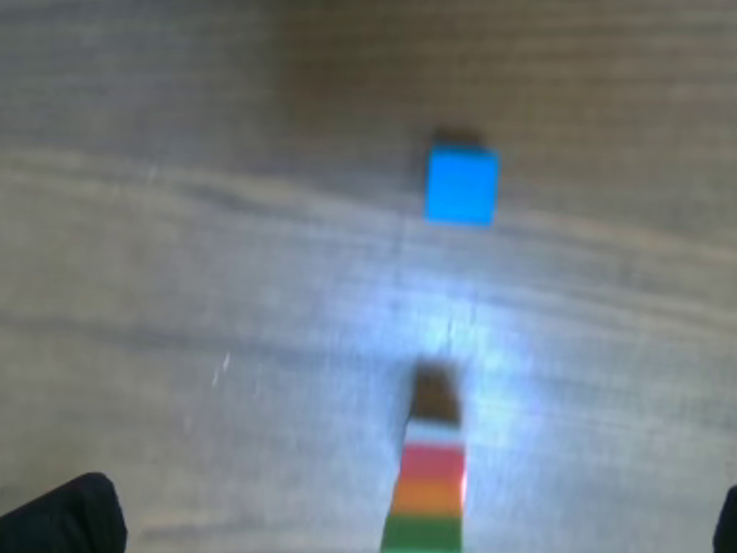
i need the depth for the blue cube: Close to 24.3 cm.
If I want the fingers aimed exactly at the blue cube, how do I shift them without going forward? 1.3 cm to the right and 0.4 cm up in the gripper frame.
